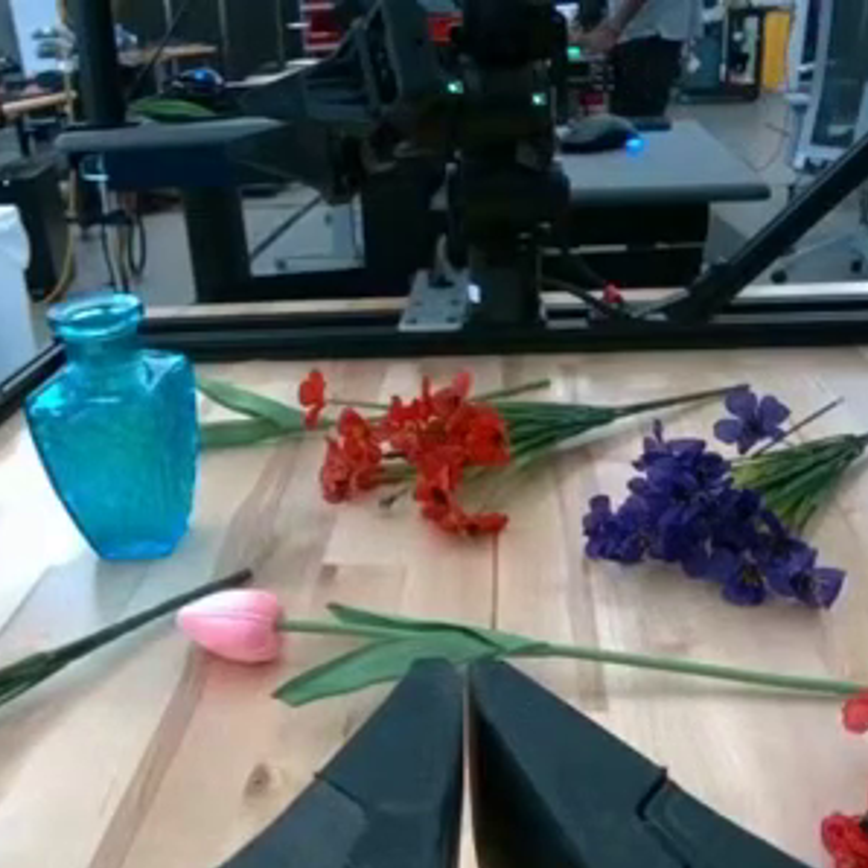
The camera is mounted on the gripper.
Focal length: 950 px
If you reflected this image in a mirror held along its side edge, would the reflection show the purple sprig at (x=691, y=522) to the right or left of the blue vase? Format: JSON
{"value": "left"}
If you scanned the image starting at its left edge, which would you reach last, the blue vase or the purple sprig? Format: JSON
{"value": "the purple sprig"}
